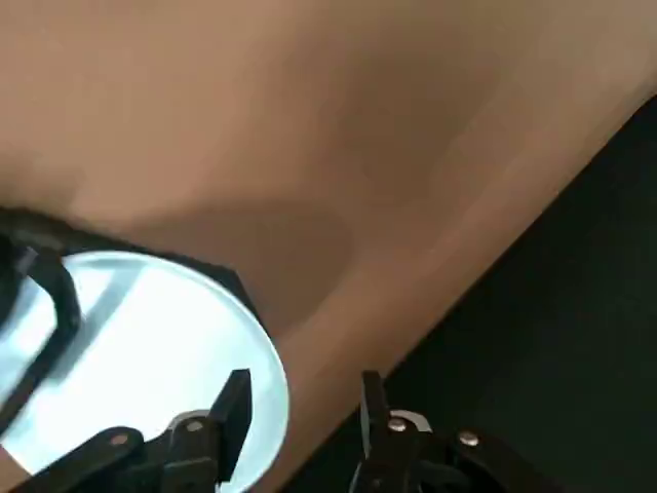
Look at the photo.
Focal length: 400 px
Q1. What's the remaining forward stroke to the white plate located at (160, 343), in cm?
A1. Approximately 11.4 centimetres.

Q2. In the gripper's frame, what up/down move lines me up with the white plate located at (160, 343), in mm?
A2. 24 millimetres down.

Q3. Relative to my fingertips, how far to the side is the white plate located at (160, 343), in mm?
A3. 108 millimetres to the left.

